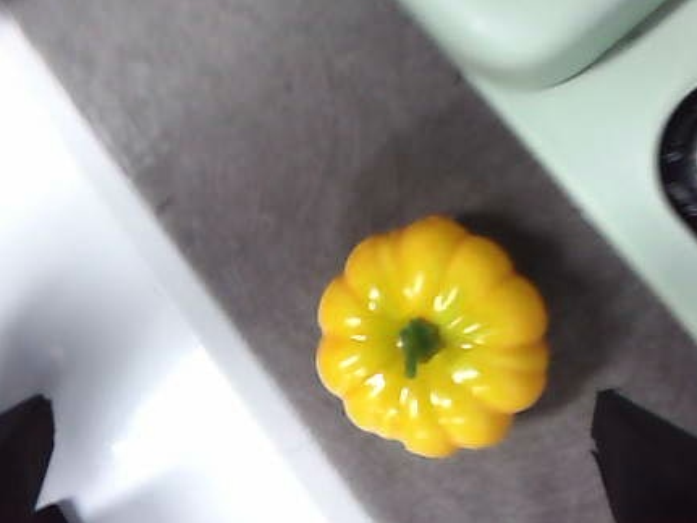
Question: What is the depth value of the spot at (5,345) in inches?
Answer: 14.2 inches

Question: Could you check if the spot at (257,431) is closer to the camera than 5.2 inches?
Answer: nope

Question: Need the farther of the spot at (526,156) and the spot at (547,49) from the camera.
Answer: the spot at (526,156)

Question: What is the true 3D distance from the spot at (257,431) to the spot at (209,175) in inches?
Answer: 4.5 inches

